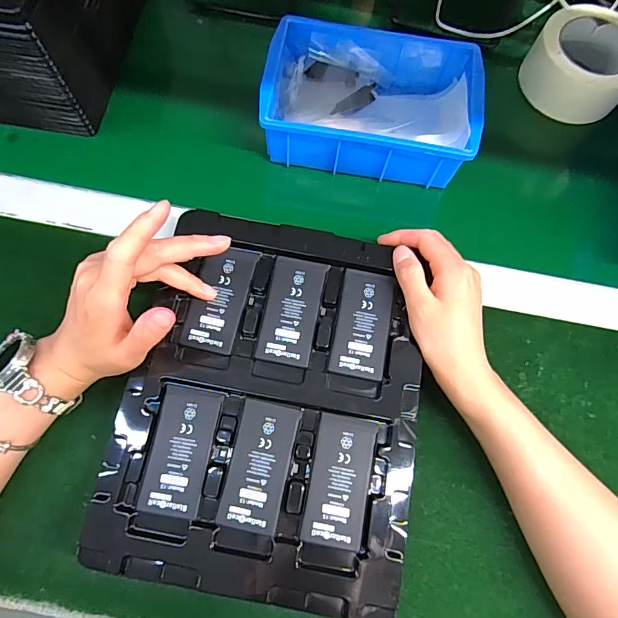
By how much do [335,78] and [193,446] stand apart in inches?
14.81

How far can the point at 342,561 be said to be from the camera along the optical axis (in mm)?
298

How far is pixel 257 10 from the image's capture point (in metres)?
0.562

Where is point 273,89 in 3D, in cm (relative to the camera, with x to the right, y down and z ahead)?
(-3.2, -19.9, 39.2)

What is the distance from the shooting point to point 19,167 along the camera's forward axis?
0.451m

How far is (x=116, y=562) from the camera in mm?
290

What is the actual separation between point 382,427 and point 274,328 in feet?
0.368

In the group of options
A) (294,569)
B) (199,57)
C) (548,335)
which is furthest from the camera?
(199,57)

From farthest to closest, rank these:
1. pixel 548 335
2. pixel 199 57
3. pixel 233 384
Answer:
1. pixel 199 57
2. pixel 548 335
3. pixel 233 384

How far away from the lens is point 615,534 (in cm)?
29.0

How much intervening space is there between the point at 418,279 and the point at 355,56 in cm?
26.1

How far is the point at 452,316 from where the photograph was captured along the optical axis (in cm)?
32.5

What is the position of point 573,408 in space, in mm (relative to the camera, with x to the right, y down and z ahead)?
(229, 86, 376)

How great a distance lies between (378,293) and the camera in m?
0.358

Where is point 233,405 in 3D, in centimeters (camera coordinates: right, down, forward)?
(-5.7, 7.3, 33.0)

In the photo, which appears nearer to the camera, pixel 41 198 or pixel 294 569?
pixel 294 569

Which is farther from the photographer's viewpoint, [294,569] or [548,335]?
[548,335]

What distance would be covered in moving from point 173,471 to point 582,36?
23.19 inches

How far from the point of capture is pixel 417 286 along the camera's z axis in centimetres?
33.3

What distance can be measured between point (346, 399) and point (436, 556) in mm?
141

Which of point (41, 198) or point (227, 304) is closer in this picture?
point (227, 304)

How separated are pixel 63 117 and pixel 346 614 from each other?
0.481m

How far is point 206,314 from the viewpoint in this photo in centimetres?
34.7
